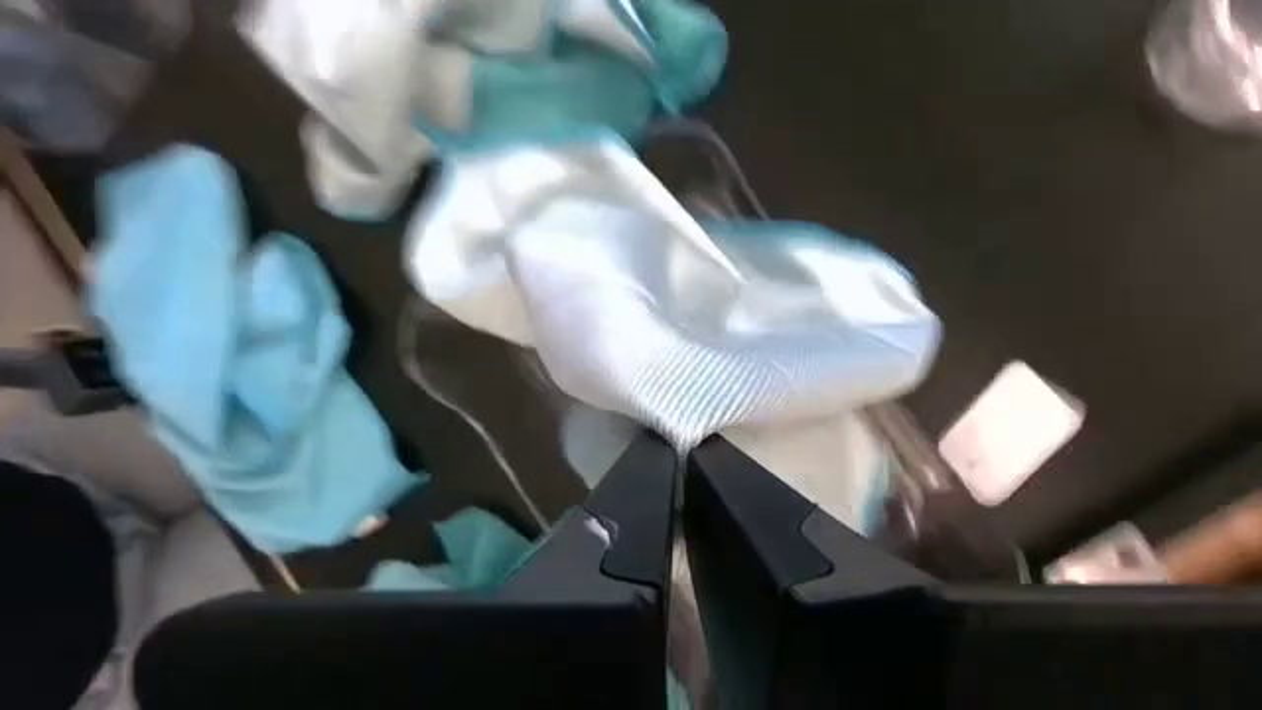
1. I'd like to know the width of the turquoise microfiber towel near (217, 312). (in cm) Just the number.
13.5
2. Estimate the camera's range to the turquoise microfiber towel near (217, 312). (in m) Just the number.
0.384
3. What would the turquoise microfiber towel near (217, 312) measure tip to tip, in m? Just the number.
0.277
